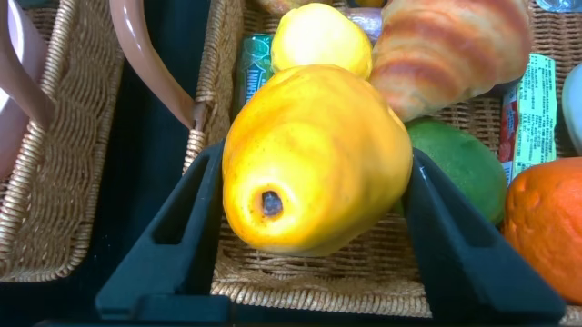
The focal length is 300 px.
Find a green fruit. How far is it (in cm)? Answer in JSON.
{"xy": [459, 168], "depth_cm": 15.6}
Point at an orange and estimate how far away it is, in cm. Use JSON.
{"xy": [546, 226], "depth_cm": 14.5}
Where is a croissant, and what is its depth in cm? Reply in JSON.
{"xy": [451, 45], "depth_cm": 14.9}
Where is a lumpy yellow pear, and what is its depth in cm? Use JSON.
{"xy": [313, 159], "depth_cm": 8.1}
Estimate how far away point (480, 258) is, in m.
0.079
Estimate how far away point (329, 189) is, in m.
0.080
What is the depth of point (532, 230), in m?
0.151
